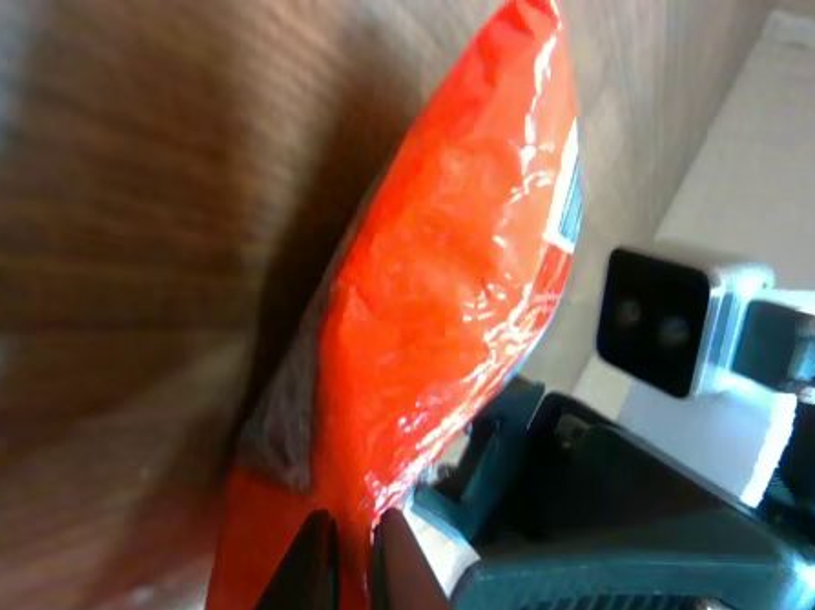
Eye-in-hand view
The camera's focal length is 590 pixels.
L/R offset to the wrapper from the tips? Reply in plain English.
From here, 0.5 inches to the right.

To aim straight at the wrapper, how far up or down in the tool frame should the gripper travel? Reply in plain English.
It's 1.3 inches up.

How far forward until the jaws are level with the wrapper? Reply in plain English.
Something like 0.6 inches.

